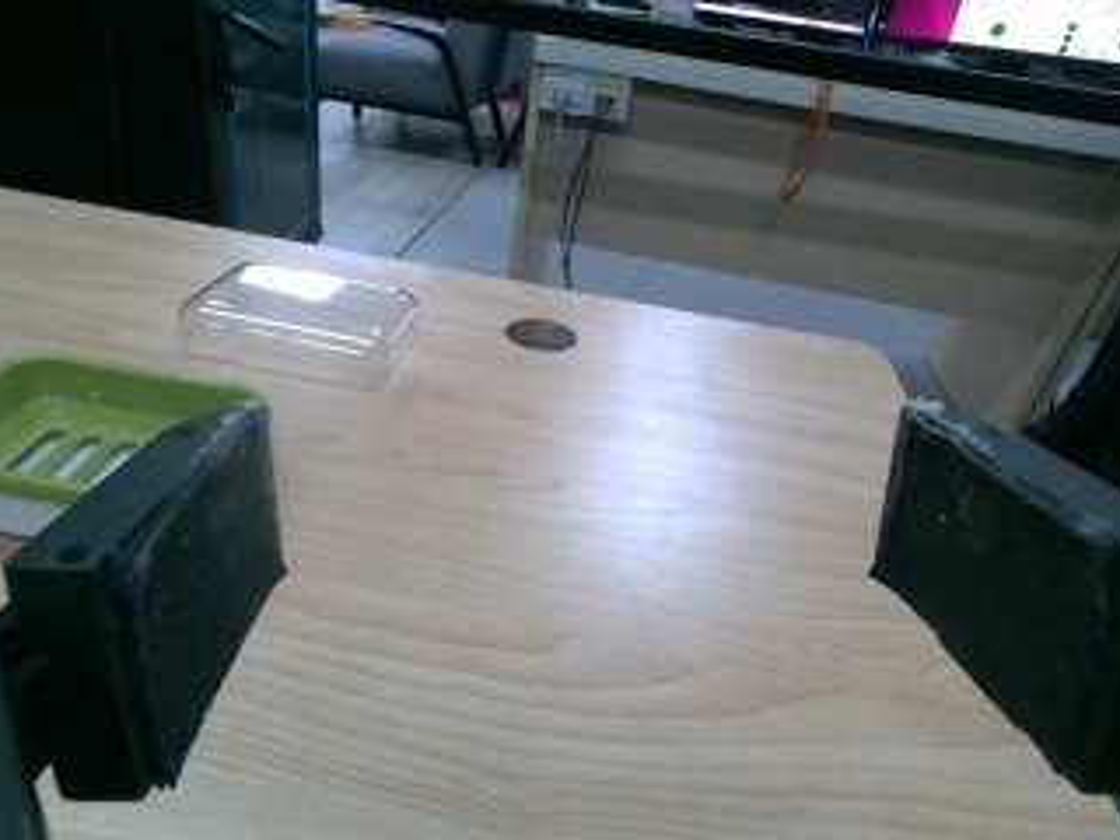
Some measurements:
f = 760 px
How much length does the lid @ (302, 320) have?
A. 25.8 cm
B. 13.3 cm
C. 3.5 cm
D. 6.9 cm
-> B
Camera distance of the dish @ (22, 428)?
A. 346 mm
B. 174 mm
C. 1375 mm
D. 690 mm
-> A
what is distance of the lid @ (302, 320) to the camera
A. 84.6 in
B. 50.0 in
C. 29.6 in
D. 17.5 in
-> D
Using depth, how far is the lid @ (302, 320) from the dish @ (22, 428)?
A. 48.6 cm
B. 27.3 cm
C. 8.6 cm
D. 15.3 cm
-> D
